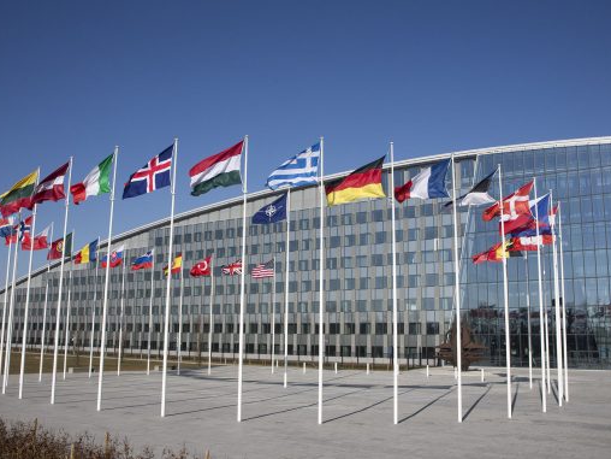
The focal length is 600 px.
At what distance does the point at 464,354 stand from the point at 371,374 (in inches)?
386

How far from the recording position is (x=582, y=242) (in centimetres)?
7617

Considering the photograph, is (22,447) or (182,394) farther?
(182,394)

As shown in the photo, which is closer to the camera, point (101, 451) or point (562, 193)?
point (101, 451)

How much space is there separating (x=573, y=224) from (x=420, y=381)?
38034 millimetres

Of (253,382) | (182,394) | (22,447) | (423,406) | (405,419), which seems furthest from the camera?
(253,382)

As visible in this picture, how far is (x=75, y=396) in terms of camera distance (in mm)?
35396

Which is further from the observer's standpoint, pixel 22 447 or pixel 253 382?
pixel 253 382

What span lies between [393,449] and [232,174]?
13.8m

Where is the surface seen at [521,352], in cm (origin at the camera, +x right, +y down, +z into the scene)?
(2846, 1616, 7884)

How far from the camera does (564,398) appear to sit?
36.0m

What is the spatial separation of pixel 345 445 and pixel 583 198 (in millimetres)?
67519

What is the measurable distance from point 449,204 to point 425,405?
1134 centimetres

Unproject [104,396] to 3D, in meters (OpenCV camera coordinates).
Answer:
(-11.77, 9.77, 35.58)

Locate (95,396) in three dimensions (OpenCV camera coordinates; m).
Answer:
(-12.27, 9.78, 35.62)

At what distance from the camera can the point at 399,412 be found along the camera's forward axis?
95.9ft

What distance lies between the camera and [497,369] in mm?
72461

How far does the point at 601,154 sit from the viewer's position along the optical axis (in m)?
77.5

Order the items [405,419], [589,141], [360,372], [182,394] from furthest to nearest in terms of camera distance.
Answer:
[589,141] → [360,372] → [182,394] → [405,419]

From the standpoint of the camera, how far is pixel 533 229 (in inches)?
1271

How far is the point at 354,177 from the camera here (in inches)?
1019

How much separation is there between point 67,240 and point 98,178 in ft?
39.6

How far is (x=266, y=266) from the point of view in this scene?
168 feet
